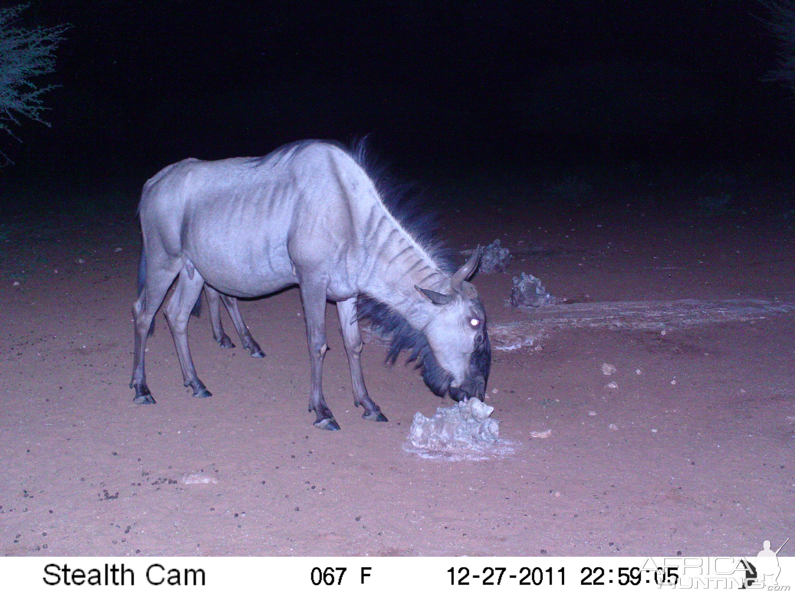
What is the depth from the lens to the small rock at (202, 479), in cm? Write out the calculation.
Edges: (183, 480), (216, 479)
Real size across the line of sight ≈ 21.3 cm
Size in the image = √((216 - 183)² + (480 - 479)²) = 33 px
Focal length ≈ 680 px
Distance = focal length × real size / size in the image = 680 × 21.3 / 33 = 438.9 cm
